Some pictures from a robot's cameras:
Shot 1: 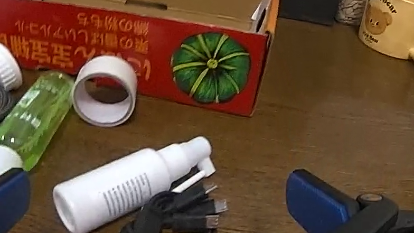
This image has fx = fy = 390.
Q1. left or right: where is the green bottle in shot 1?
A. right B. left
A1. B

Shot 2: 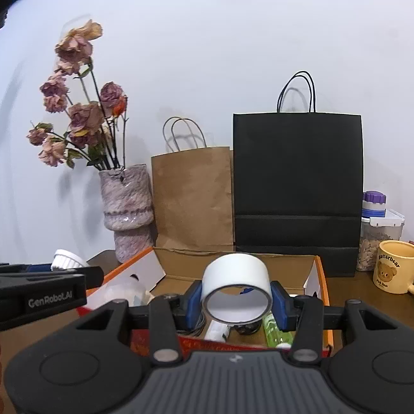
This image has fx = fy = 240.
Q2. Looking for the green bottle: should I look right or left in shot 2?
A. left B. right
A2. B

